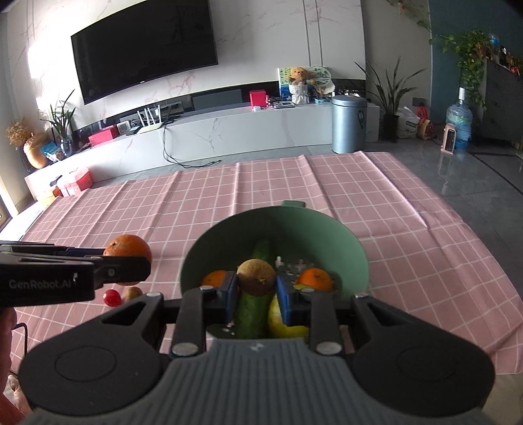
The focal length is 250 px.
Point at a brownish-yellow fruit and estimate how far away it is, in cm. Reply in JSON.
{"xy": [257, 276], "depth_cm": 14.1}
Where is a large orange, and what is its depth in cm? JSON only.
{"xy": [126, 245], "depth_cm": 16.2}
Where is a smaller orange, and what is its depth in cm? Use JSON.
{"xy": [318, 279], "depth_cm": 27.2}
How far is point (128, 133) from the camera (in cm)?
169.9
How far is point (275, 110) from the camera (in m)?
1.620
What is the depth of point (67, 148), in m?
1.677
